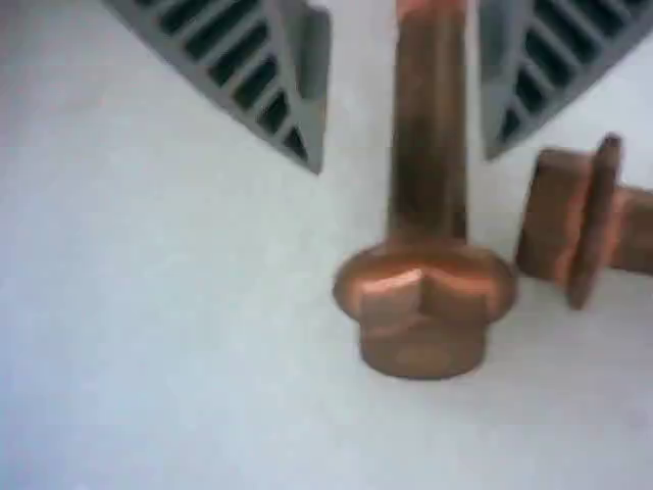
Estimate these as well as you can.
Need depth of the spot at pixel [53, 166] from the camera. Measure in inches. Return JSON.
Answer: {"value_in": 4.8}
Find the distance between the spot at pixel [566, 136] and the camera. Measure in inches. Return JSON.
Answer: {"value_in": 4.4}
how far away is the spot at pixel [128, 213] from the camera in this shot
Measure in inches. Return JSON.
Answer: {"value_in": 5.1}
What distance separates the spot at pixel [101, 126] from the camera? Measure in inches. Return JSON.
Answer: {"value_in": 4.6}
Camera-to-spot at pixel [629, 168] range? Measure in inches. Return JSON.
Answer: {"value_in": 4.5}
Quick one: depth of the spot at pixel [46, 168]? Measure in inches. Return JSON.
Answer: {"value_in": 4.9}
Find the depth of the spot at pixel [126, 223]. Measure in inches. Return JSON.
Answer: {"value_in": 5.2}
